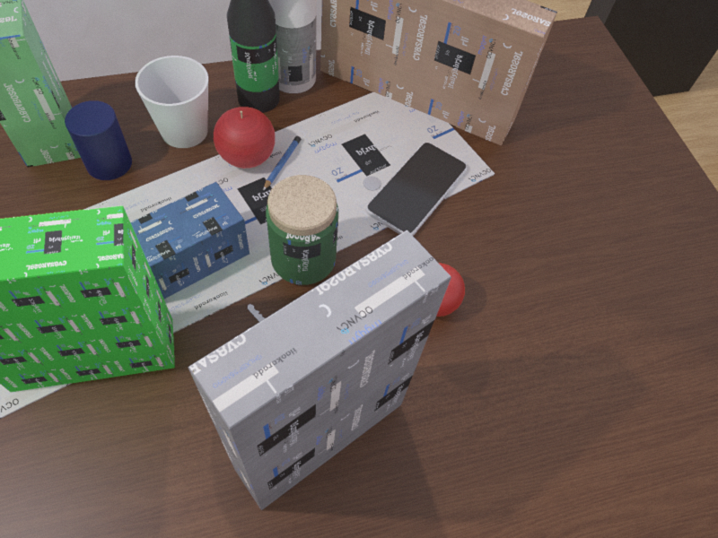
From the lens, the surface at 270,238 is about six hundred seventy-nine millimetres away.
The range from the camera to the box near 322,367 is three hundred ninety-three millimetres.
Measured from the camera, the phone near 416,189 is eight hundred nine millimetres away.
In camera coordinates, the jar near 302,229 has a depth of six hundred thirty-four millimetres.
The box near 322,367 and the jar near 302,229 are two hundred sixty-five millimetres apart.
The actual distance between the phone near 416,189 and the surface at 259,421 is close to four hundred eighty-three millimetres.
